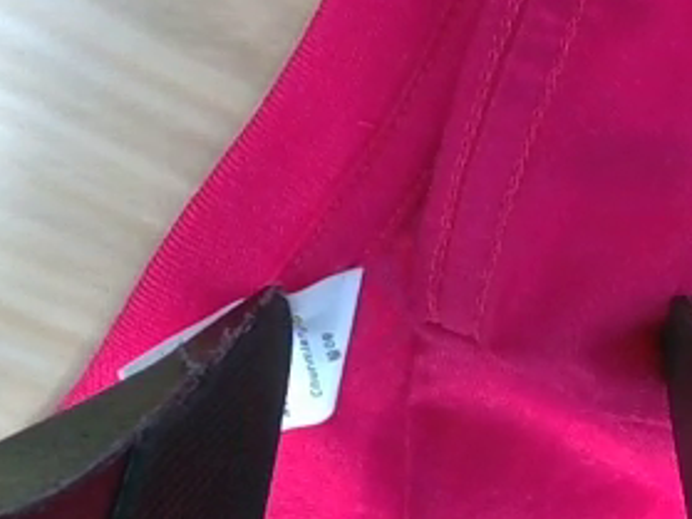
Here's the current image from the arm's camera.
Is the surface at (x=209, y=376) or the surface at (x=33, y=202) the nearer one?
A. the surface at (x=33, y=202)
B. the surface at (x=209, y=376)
B
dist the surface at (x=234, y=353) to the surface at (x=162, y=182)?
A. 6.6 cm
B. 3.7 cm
B
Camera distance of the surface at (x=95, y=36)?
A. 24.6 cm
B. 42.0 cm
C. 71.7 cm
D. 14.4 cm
D
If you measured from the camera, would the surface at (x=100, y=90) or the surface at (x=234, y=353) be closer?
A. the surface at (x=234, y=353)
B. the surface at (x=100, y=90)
A
